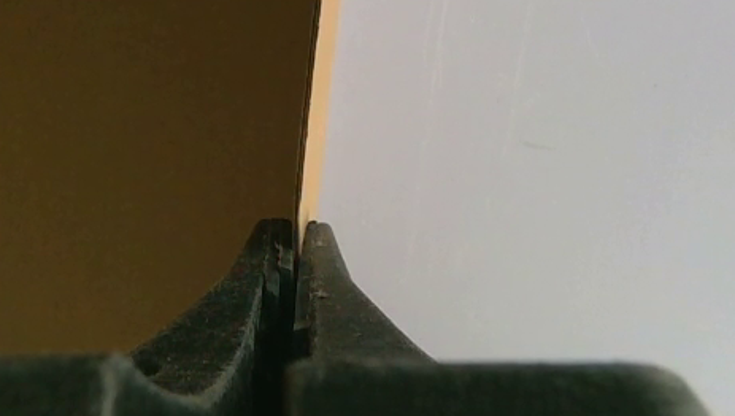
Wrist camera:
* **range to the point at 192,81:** 18.1 centimeters
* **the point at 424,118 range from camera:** 57.9 centimeters
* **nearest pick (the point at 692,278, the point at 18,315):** The point at 18,315
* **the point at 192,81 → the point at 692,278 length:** 53.8 centimeters
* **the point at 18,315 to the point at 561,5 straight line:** 46.5 centimeters
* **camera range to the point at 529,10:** 54.2 centimeters
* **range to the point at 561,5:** 53.9 centimeters
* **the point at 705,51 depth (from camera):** 54.1 centimeters
